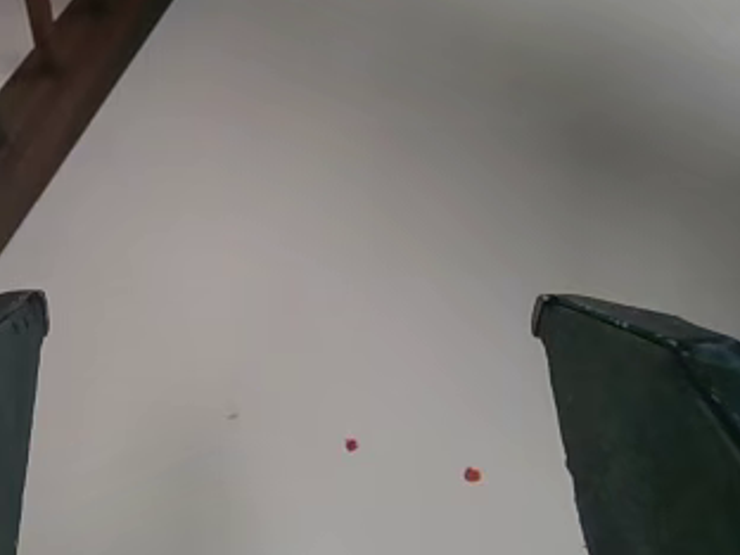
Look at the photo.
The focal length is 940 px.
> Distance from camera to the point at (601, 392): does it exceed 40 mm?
yes
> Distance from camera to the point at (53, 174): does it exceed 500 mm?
no
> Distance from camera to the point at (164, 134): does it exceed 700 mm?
no
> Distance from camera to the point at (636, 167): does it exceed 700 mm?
no
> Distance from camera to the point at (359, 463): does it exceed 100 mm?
yes
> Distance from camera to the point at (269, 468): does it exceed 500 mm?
no
